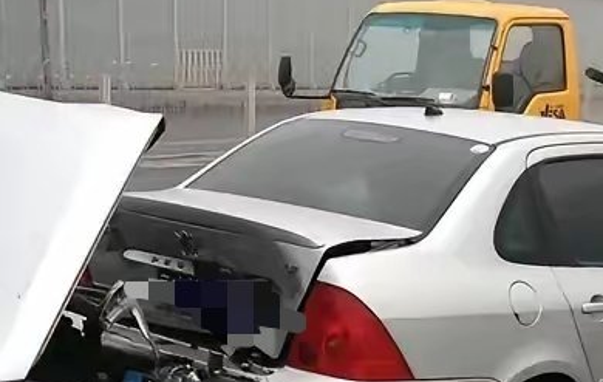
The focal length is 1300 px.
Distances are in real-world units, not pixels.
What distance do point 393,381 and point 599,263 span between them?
3.94 feet

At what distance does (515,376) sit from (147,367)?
123cm

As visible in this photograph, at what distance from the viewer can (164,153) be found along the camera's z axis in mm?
23491

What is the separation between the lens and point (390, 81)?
1169cm

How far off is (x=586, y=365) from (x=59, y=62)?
3143 centimetres

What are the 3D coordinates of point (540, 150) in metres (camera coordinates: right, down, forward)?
(0.91, -0.16, 4.96)

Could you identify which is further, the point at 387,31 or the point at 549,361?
the point at 387,31

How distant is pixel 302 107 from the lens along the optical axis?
33.5 metres

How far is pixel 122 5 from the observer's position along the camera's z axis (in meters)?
37.6

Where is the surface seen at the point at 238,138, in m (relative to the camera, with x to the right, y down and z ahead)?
(-1.37, -1.15, 29.57)

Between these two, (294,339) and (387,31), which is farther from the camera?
(387,31)

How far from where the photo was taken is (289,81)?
1240cm

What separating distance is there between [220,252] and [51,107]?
0.70m

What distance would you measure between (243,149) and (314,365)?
1718 mm

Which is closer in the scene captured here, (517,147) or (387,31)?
(517,147)

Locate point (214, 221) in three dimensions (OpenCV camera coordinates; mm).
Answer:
(-293, 107, 4502)

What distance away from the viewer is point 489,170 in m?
4.76

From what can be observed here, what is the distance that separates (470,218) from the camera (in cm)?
455

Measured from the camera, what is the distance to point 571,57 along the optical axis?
39.3 ft

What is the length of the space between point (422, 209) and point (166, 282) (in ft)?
3.08

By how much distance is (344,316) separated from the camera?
4.10 meters
